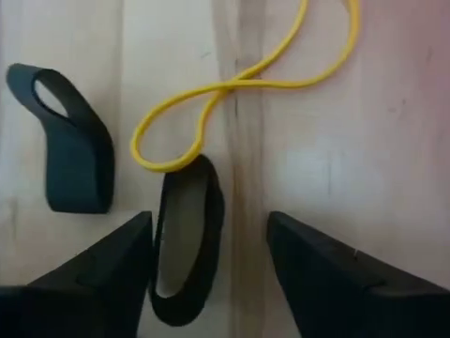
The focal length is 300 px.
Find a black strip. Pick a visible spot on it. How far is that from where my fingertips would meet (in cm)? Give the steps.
Where the fingertips would meet: at (212, 225), depth ≈ 11.0 cm
Black strip: at (81, 154), depth ≈ 10.2 cm
Forward = object depth − fingertip depth = 10.2 − 11.0 = -0.8 cm
Right of the fingertips ≈ -4.5 cm
Down from the fingertips ≈ -2.5 cm
Total distance = √(forward² + right² + down²) = √((-0.8)² + (-4.5)² + (-2.5)²) = 5.2 cm
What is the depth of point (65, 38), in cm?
11.6
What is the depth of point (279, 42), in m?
0.104
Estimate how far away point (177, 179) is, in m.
0.106
